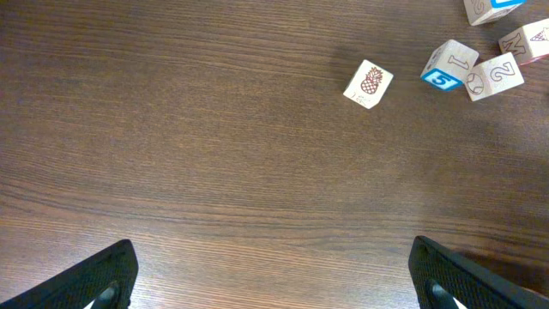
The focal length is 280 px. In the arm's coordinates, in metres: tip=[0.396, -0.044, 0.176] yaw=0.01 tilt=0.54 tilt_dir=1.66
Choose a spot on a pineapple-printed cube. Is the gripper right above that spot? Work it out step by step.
Pineapple-printed cube: at (372, 78)
Spot straight below the gripper: (282, 203)
Offset right in the image ≈ 0.082 m
Offset up in the image ≈ 0.115 m
Image right, in the arm's axes = (cos(yaw), sin(yaw)) = (cos(0.01), sin(0.01)) = (1.000, 0.010)
Image up, in the arm's axes = (-sin(yaw), cos(yaw)) = (-0.010, 1.000)
Move = offset right · image right + offset up · image up = 0.082 · (1.000, 0.010) + 0.115 · (-0.010, 1.000) = (0.081, 0.116) m
New position = tip + move = (0.396, -0.044) + (0.081, 0.116) = (0.477, 0.072) m
Length of the move = √(0.081² + 0.116²) = 0.141 m
Lined up (within 0.02 m)? 0.141 ≥ 0.02, so no
